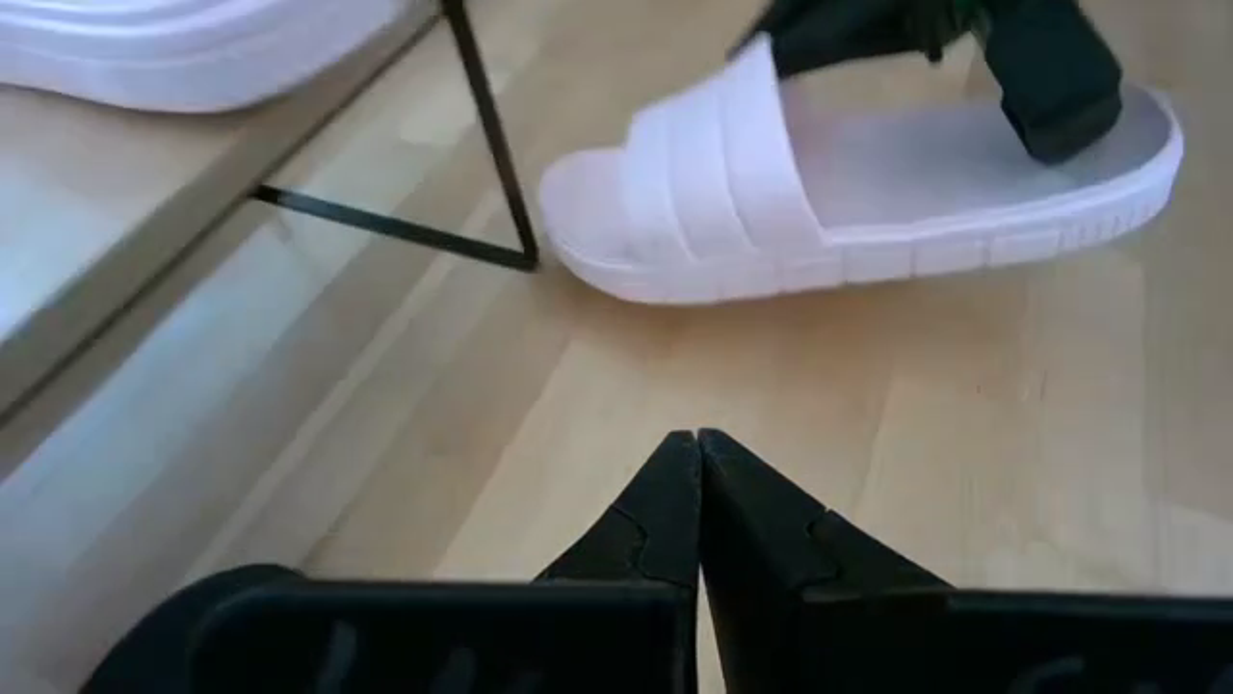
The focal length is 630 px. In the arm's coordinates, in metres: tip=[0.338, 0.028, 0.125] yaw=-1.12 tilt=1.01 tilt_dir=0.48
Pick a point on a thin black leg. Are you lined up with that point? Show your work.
Thin black leg: at (521, 259)
Going straight down, the gripper lands at: (671, 646)
Error right in the image ≈ -0.070 m
Error up in the image ≈ 0.187 m
Image right, in the arm's axes = (cos(yaw), sin(yaw)) = (cos(-1.12), sin(-1.12)) = (0.436, -0.900)
Image up, in the arm's axes = (-sin(yaw), cos(yaw)) = (0.900, 0.436)
Move = error right * image right + error up * image up = -0.070 * (0.436, -0.900) + 0.187 * (0.900, 0.436) = (0.138, 0.145) m
Goal = tip + move = (0.338, 0.028) + (0.138, 0.145) = (0.476, 0.173) m
Length of the move = sqrt(0.138^2 + 0.145^2) = 0.200 m
Lined up (within 0.02 m)? 0.200 >= 0.02, so no
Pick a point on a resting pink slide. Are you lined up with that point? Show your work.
Resting pink slide: at (760, 199)
Going straight down, the gripper lands at: (671, 646)
Error right in the image ≈ 0.038 m
Error up in the image ≈ 0.131 m
Image right, in the arm's axes = (cos(yaw), sin(yaw)) = (cos(-1.12), sin(-1.12)) = (0.436, -0.900)
Image up, in the arm's axes = (-sin(yaw), cos(yaw)) = (0.900, 0.436)
Move = error right * image right + error up * image up = 0.038 * (0.436, -0.900) + 0.131 * (0.900, 0.436) = (0.134, 0.023) m
Goal = tip + move = (0.338, 0.028) + (0.134, 0.023) = (0.472, 0.051) m
Length of the move = sqrt(0.134^2 + 0.023^2) = 0.136 m
Lined up (within 0.02 m)? 0.136 >= 0.02, so no
